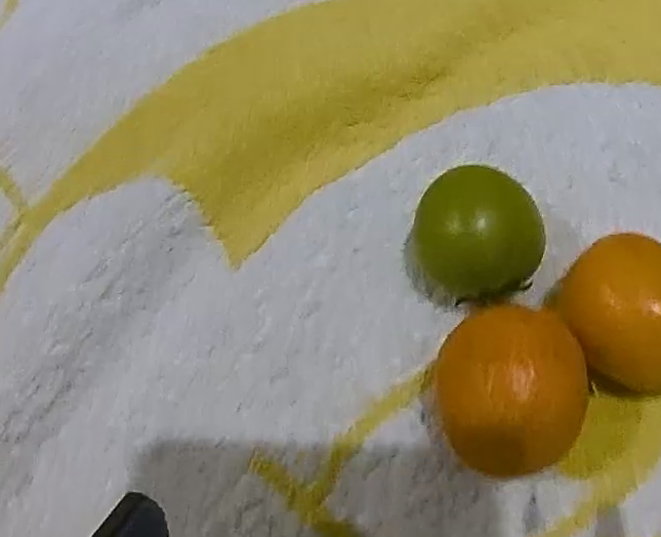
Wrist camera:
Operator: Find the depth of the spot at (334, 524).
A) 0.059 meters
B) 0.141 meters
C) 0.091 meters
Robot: B)
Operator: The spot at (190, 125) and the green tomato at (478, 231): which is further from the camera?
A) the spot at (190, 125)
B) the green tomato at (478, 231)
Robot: A)
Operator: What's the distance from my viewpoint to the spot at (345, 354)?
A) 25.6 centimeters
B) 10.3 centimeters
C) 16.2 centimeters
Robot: C)
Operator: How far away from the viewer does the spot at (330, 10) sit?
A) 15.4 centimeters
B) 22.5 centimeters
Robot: B)
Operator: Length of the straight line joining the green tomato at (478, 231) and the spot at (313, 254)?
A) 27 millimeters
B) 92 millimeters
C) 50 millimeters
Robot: C)
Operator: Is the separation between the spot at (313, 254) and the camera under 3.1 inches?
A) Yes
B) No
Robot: B)
